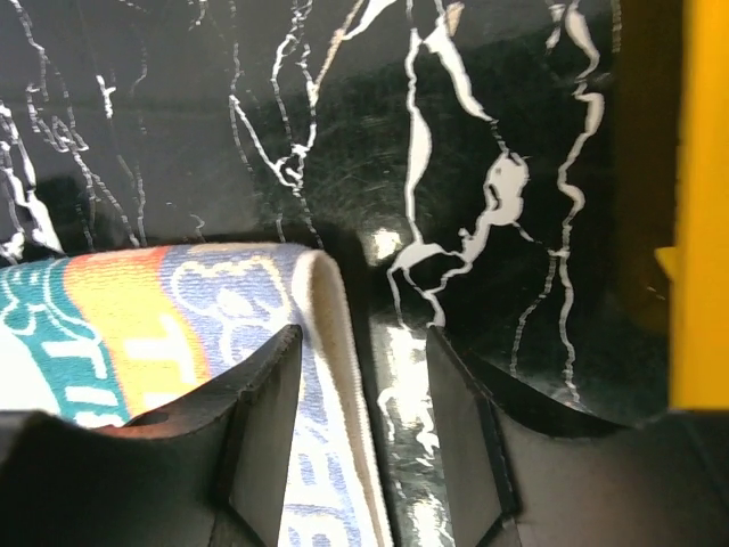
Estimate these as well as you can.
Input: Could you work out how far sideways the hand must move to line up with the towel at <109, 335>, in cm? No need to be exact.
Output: left by 12
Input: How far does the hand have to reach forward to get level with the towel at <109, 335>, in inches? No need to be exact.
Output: 1
